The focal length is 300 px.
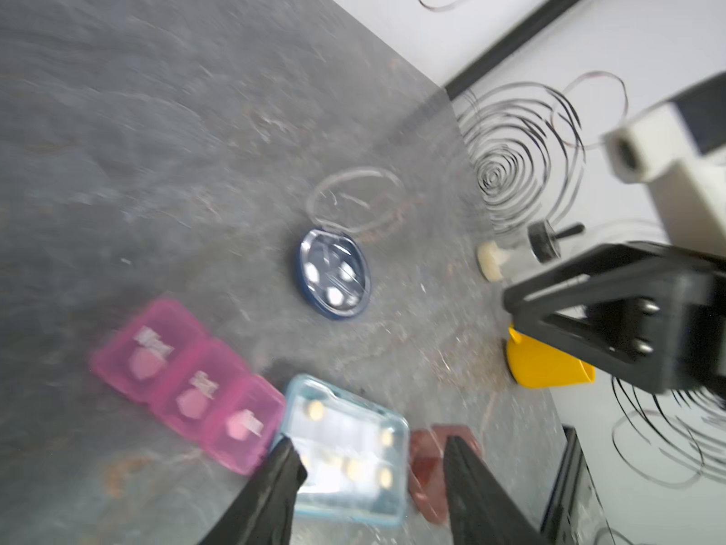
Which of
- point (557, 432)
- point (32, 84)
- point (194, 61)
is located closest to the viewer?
point (32, 84)

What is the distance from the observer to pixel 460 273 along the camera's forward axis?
1.469 feet

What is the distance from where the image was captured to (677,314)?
14.6 cm

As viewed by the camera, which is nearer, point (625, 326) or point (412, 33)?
point (625, 326)

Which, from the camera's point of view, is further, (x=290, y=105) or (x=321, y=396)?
(x=290, y=105)

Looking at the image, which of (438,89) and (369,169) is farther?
(438,89)

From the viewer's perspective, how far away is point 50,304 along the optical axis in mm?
137

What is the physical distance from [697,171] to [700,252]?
4.7cm

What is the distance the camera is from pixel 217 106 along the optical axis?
0.231m

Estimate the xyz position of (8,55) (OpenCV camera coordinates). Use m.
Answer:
(-0.173, -0.100, 0.153)

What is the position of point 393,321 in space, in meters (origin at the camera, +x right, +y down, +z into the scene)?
(0.030, 0.046, 0.302)

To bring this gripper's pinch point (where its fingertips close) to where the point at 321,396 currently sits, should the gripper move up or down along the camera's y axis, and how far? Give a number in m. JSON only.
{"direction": "down", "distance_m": 0.025}

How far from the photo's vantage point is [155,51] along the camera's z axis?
209 millimetres

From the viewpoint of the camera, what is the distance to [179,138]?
202mm

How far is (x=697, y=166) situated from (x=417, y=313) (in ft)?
0.773

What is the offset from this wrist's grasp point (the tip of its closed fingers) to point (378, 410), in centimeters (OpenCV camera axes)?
(1.0, 4.7, 13.6)

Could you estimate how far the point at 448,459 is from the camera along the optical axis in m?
0.088

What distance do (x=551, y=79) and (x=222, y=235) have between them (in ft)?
2.254

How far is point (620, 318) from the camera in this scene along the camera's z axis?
179 mm

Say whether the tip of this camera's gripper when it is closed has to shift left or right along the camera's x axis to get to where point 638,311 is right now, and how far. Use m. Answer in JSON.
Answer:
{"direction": "right", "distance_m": 0.149}

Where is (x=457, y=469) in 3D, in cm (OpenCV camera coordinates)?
(2.5, 4.9, 8.0)

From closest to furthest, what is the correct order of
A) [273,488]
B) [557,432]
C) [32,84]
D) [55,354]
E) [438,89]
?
1. [273,488]
2. [55,354]
3. [32,84]
4. [557,432]
5. [438,89]

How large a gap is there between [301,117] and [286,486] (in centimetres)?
29.1

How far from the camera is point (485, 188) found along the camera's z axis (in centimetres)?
68.5

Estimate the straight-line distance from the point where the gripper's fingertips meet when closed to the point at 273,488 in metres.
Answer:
0.033

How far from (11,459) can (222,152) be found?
18.3 cm

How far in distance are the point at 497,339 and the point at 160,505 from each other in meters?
0.452
